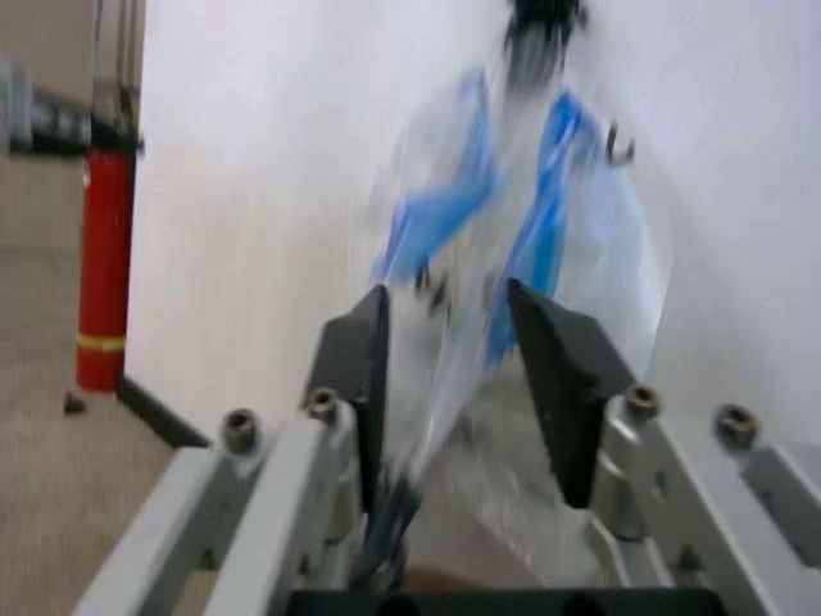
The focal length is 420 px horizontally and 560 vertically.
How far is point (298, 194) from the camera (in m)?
0.617
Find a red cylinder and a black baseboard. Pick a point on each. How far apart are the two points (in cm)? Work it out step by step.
Red cylinder: at (107, 212), depth: about 84.9 cm
Black baseboard: at (172, 429), depth: about 81.6 cm
Offset across the image: about 36.1 cm
Depth offset = 84.9 - 81.6 = 3.3 cm
Straight-line distance = sqrt(offset across the image^2 + depth offset^2) = sqrt(36.1^2 + 3.3^2) = 36.3 cm
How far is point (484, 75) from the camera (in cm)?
44.9
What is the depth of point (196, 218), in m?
0.757
